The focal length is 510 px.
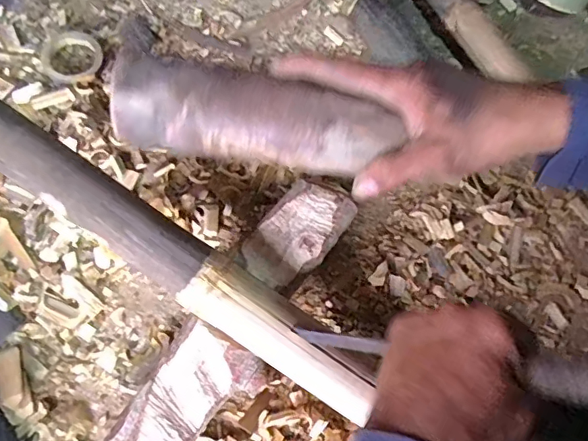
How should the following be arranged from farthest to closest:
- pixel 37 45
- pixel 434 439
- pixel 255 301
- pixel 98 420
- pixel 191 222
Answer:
pixel 37 45 > pixel 191 222 > pixel 98 420 > pixel 255 301 > pixel 434 439

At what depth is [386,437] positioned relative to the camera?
0.30 m

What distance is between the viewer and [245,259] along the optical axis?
1.688 ft

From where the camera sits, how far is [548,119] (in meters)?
0.32

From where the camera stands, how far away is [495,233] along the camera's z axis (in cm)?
57.5

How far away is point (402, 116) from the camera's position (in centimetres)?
34.9

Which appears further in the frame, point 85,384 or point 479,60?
point 479,60

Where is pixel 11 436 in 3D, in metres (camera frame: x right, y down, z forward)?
(-0.275, 0.210, 0.501)

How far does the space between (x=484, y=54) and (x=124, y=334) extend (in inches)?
20.70

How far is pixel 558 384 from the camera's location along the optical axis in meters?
0.31

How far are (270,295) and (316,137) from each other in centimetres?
17.6

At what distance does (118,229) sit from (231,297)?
118mm

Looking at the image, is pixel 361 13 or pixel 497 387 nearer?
pixel 497 387

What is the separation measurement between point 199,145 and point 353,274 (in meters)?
0.27

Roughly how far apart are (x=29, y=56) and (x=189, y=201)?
1.018ft

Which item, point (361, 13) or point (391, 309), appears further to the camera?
point (361, 13)

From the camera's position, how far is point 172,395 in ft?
1.54

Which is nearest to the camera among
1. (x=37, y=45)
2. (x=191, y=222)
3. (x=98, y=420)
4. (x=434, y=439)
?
(x=434, y=439)

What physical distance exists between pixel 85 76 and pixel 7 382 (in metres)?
0.37

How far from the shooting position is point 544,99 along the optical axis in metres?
0.33

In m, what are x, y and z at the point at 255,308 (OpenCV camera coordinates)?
(-0.035, 0.078, 0.459)

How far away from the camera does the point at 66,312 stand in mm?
544

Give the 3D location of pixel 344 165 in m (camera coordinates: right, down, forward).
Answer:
(0.036, -0.039, 0.366)
